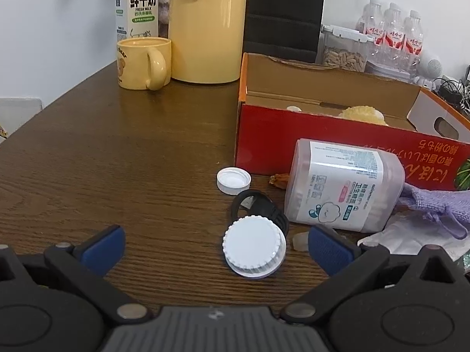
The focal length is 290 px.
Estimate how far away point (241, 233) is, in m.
0.180
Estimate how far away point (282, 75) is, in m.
0.444
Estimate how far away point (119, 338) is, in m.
0.048
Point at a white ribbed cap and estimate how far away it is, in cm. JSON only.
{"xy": [254, 242], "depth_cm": 17.3}
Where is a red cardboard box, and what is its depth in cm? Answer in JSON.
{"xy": [442, 152], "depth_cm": 23.4}
